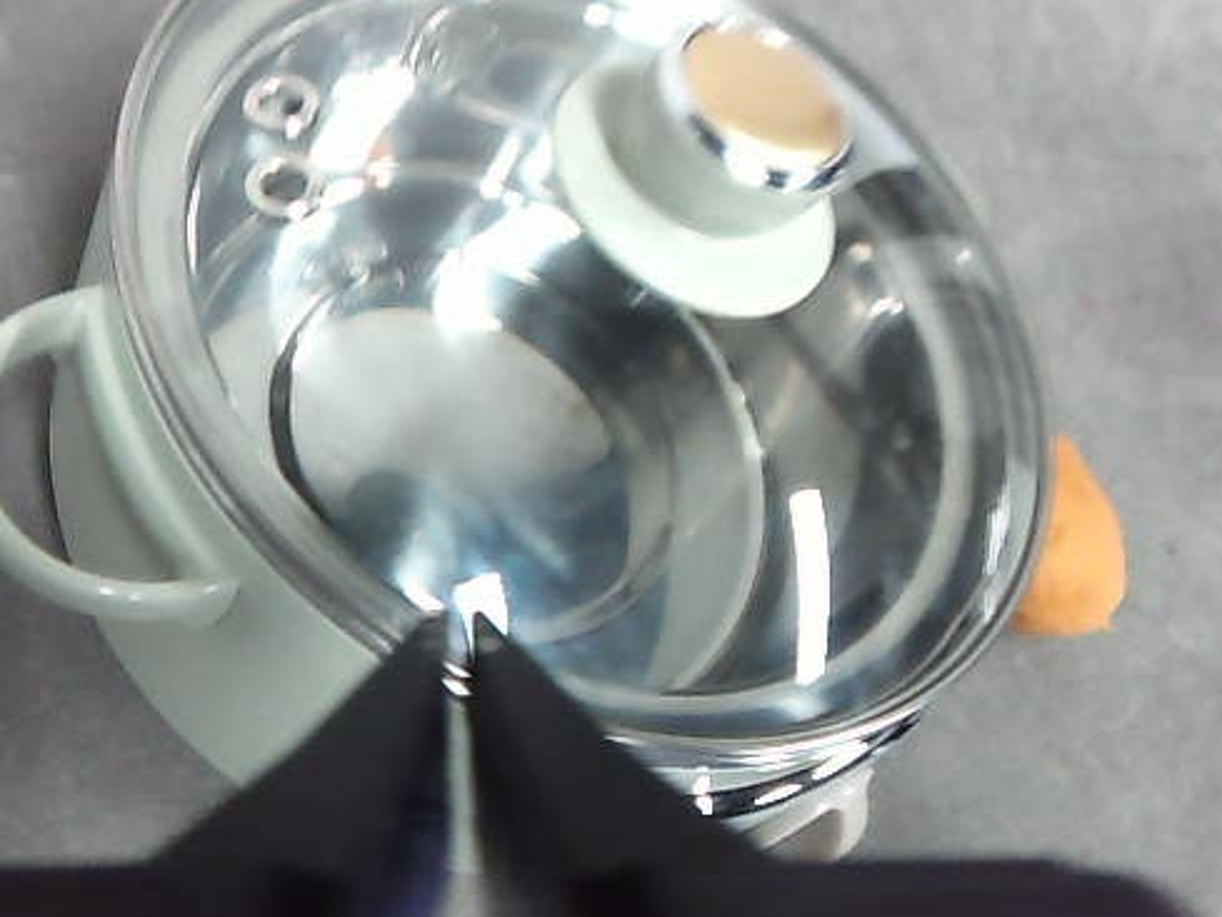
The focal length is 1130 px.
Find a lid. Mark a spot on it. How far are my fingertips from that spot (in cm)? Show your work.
Where the fingertips would meet: at (458, 645), depth ≈ 13.3 cm
Lid: at (566, 313), depth ≈ 39.9 cm
Ahead = object depth − fingertip depth = 39.9 − 13.3 = 26.6 cm
Right of the fingertips ≈ 3.8 cm
Down from the fingertips ≈ -6.3 cm
Total distance = √(ahead² + right² + down²) = √(26.6² + 3.8² + (-6.3)²) = 27.6 cm
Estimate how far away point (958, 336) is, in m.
0.319
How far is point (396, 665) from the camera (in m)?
0.112
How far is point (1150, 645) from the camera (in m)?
0.476
